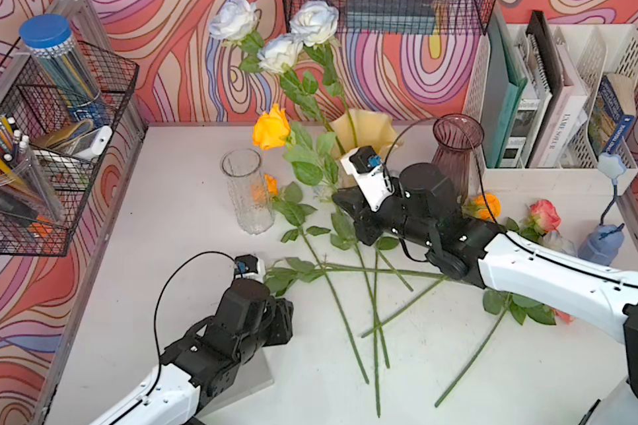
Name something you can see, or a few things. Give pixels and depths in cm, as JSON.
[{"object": "blue lid pencil jar", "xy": [50, 37], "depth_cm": 70.1}, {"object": "black wire side basket", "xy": [14, 176], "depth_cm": 62.5}, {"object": "blue colourful book", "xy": [613, 116], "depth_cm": 101.8}, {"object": "white pink book", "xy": [570, 99], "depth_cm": 89.3}]
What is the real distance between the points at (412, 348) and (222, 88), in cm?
74.0
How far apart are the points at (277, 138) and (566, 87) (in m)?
0.52
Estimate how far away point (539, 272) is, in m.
0.55
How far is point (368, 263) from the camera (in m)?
0.98
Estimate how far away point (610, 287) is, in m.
0.49
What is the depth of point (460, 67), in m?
1.15
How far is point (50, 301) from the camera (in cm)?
91.3
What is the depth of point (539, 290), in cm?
54.9
